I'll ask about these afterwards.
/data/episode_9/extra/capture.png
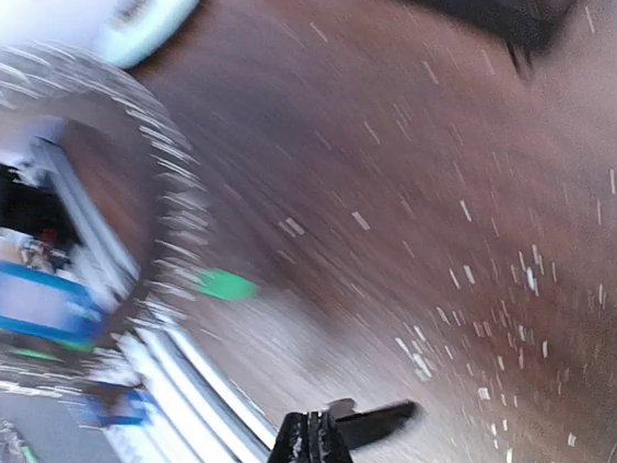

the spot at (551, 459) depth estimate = 16.4 centimeters
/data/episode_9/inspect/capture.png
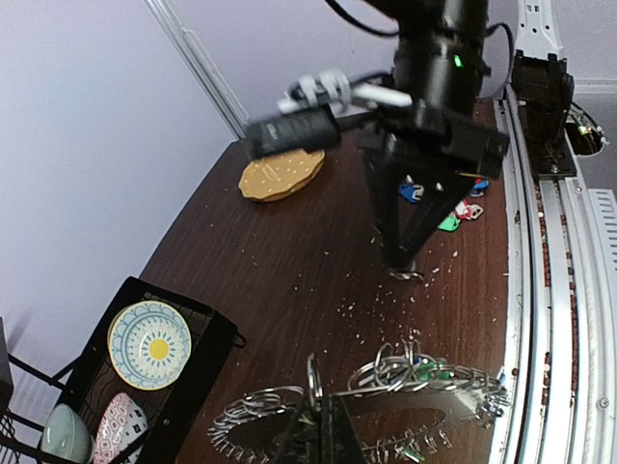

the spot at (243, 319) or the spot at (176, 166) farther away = The spot at (176, 166)
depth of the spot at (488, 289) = 32.4 centimeters
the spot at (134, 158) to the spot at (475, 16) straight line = 72.2 centimeters
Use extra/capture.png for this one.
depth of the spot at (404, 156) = 25.3 centimeters
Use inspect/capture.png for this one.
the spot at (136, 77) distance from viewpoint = 62.9 centimeters
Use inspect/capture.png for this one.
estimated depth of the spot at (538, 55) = 30.1 centimeters
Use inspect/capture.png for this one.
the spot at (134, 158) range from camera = 64.8 centimeters
